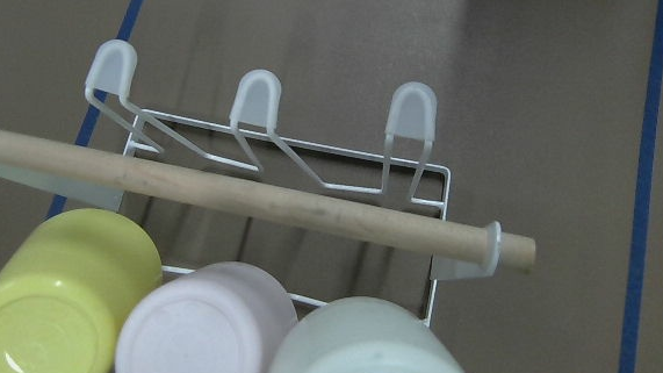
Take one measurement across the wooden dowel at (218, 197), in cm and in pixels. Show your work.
Physical size ≈ 1.3 cm
Opposite edges: (216, 210), (223, 176)
Size in the image = √((223 − 216)² + (210 − 176)²) = 35 px
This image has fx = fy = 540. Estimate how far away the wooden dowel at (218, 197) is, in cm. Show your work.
Depth = focal length × physical size / size in the image = 540 × 1.3 / 35 = 20.1 cm
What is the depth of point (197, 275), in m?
0.220
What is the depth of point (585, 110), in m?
0.389
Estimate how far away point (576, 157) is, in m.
0.380
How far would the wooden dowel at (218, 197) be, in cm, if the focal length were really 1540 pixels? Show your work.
Depth = focal length × physical size / size in the image = 1540 × 1.3 / 35 = 57.2 cm
